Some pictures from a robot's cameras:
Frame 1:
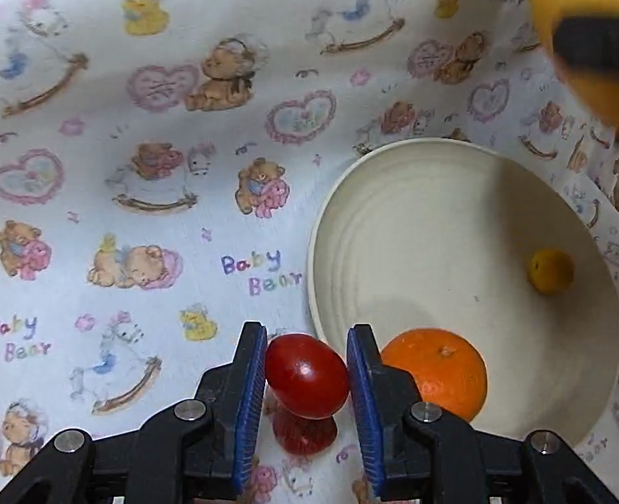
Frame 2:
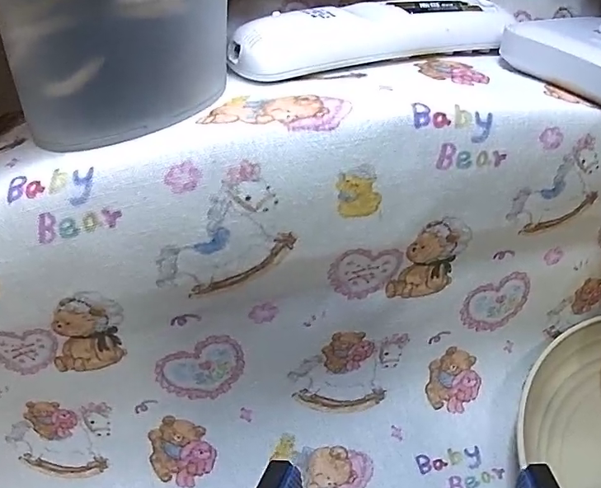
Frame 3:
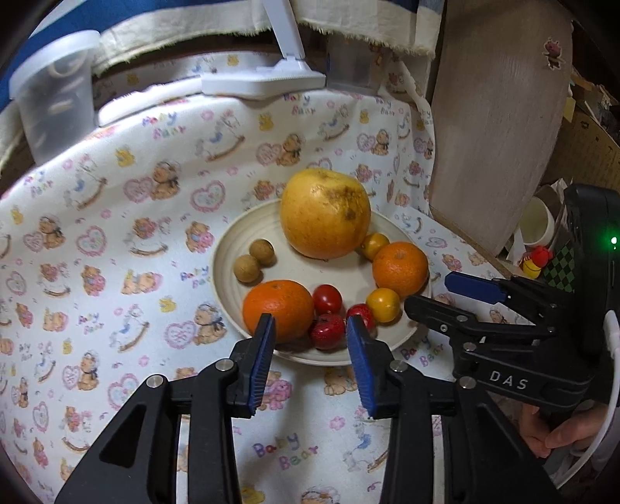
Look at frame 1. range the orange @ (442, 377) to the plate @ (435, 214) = 112mm
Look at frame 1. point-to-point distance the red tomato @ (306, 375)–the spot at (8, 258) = 165mm
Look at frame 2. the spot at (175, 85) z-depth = 156mm
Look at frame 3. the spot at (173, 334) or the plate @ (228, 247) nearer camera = the spot at (173, 334)
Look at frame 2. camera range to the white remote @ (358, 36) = 188mm
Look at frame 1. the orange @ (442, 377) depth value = 141mm
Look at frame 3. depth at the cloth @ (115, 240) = 174mm
